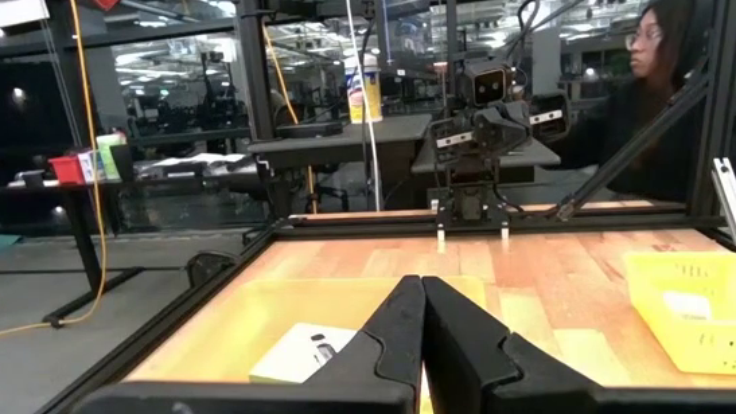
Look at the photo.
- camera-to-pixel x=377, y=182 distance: 109.8 centimeters.
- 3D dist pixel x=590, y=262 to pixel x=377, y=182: 59.5 centimeters.
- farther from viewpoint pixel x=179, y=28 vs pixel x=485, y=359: Pixel x=179, y=28.
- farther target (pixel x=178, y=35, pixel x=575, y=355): Pixel x=178, y=35.
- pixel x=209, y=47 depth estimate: 353.3 centimeters.
